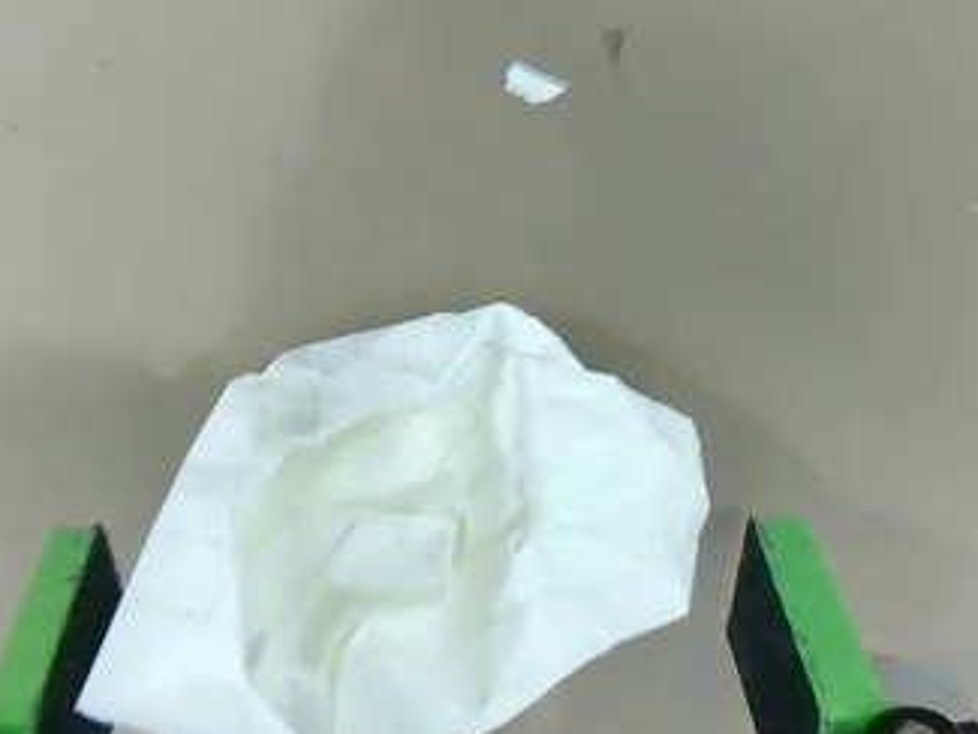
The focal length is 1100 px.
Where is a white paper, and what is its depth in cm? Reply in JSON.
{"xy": [419, 518], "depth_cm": 11.6}
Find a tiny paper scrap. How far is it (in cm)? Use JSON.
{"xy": [528, 82], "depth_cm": 12.4}
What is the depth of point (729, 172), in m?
0.129
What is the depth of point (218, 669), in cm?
10.3
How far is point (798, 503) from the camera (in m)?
0.153
